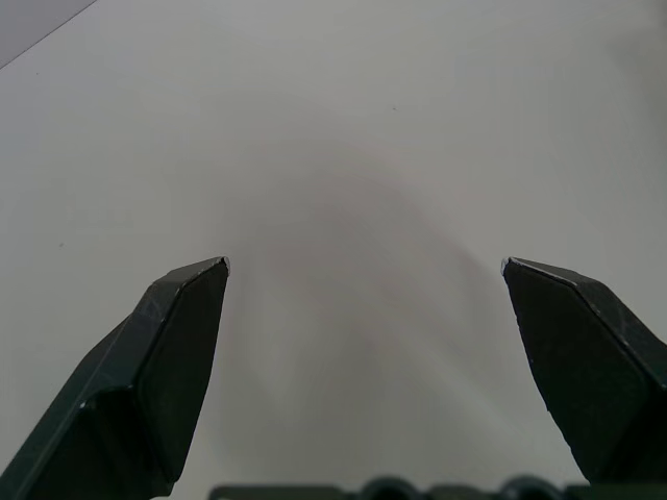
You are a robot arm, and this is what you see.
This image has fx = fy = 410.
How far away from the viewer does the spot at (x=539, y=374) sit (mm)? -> Roughly 84 millimetres.
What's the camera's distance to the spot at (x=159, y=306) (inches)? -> Maybe 2.7 inches.
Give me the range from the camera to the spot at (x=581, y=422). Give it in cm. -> It's about 7.1 centimetres away.
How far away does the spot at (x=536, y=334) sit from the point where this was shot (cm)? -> Looks like 8.6 centimetres.
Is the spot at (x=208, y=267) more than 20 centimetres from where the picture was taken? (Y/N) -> N
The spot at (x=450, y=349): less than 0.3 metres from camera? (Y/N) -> Y
